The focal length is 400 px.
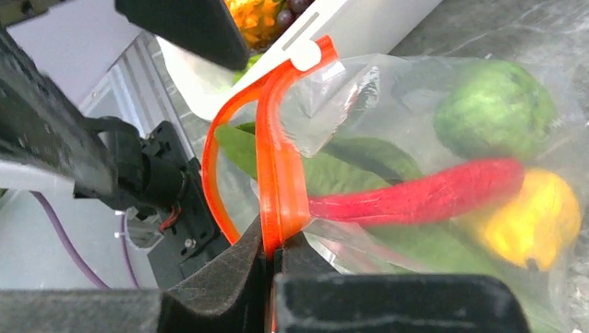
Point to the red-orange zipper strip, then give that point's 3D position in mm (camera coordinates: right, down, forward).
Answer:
(277, 183), at (-5, 5, 113)

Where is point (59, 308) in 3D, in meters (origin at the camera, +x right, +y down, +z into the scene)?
(-0.019, 0.012, 0.032)

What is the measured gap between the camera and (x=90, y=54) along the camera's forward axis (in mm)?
655

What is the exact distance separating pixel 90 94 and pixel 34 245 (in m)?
0.276

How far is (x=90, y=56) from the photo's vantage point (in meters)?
0.659

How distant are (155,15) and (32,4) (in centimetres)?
5.1

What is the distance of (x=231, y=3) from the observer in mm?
422

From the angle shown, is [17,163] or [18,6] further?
[18,6]

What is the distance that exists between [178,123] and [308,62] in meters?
0.410

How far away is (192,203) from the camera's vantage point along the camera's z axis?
0.497 metres

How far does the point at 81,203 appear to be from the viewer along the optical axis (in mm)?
627

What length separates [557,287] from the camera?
28.5cm

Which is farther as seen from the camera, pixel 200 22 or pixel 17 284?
pixel 17 284

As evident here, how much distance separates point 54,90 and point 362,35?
0.280 metres

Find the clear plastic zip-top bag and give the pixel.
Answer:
(448,72)

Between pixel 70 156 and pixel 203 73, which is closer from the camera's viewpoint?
pixel 70 156

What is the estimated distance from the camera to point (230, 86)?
39.5cm

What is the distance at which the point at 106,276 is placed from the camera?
554 millimetres

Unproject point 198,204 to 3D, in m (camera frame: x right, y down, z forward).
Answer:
(-0.119, 0.046, 0.491)
